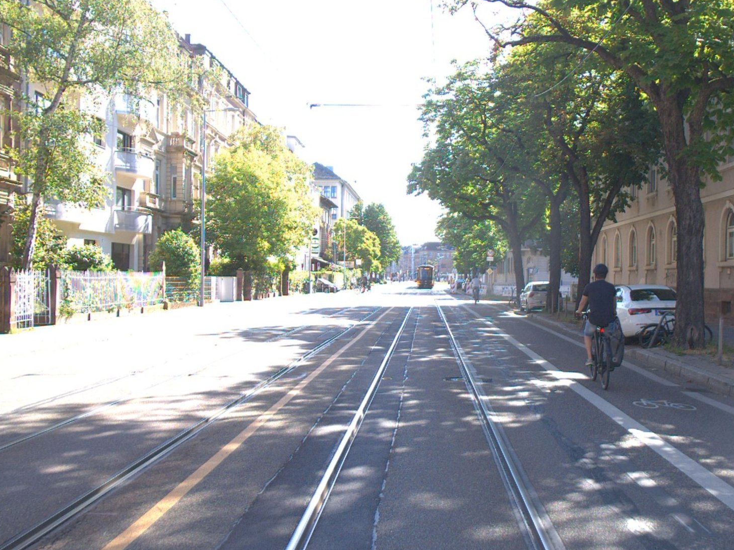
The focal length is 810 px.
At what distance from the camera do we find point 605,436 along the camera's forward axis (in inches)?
319

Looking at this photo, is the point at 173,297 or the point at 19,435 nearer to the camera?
the point at 19,435

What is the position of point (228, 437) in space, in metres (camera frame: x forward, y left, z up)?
(7.93, 1.33, -1.50)

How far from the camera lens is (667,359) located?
1537 cm

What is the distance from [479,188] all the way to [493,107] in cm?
1197

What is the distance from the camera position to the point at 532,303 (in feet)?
126

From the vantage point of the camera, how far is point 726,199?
2603 cm

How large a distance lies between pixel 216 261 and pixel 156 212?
11008 mm

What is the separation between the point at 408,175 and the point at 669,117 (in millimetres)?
33171

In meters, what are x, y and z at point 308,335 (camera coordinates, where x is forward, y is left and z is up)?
(22.10, 1.57, -1.55)

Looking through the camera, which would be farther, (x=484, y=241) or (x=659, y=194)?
(x=484, y=241)

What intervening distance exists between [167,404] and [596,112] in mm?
25515

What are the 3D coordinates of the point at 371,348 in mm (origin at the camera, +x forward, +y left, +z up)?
(17966, -100, -1554)

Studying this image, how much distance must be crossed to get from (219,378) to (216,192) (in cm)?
4032

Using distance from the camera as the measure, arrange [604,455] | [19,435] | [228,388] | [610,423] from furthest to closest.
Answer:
[228,388] → [610,423] → [19,435] → [604,455]

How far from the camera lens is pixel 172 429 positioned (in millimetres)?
8379

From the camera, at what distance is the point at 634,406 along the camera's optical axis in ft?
33.4

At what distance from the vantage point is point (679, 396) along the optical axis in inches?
449

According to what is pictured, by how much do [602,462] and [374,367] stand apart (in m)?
7.51

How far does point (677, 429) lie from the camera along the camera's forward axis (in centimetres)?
868

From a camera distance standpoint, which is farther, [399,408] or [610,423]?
[399,408]

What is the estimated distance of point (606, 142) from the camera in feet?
83.1

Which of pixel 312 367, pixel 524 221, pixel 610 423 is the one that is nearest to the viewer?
pixel 610 423
